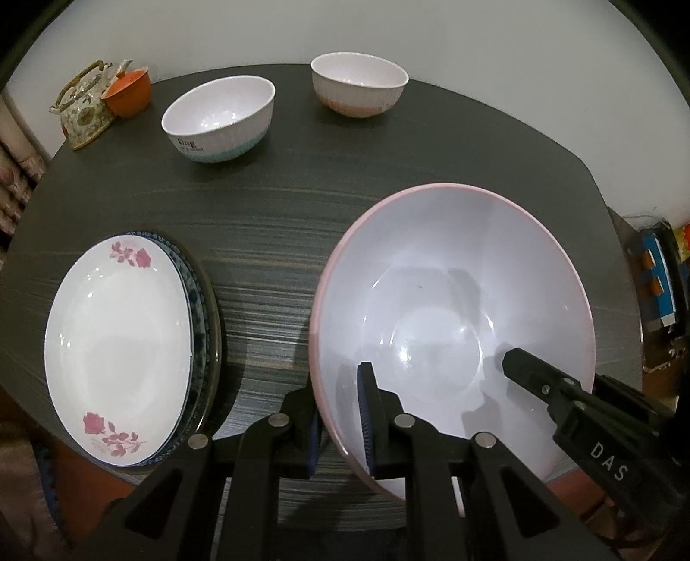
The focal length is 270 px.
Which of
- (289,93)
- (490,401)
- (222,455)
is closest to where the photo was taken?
(222,455)

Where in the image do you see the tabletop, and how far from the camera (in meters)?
(275, 207), 0.206 meters

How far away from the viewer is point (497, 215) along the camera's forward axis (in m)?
0.135

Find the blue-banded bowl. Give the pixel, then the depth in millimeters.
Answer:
(220,116), 212 millimeters

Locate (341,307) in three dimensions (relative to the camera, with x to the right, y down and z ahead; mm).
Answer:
(-2, 5, 127)

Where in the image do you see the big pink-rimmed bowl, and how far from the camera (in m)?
(453, 310), 0.173 m

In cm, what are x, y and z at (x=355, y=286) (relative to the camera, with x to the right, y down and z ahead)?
(0.5, -0.6, 14.0)

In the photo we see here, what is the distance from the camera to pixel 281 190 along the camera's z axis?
0.212 metres

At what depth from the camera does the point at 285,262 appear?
19.4cm

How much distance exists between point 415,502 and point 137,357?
192 millimetres

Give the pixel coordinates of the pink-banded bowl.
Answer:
(359,84)

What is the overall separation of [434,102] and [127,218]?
0.396 meters

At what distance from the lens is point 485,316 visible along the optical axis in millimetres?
172

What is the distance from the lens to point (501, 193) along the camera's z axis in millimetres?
241

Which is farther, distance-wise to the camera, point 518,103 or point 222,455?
point 518,103

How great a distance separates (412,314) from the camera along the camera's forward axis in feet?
0.561

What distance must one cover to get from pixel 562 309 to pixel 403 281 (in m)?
0.109

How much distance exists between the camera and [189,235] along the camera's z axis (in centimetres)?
19.3

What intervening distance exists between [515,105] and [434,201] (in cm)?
44.8

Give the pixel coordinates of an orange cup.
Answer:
(130, 91)

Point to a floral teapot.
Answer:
(84, 108)

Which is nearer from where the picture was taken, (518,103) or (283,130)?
(283,130)

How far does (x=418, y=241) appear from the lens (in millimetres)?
155
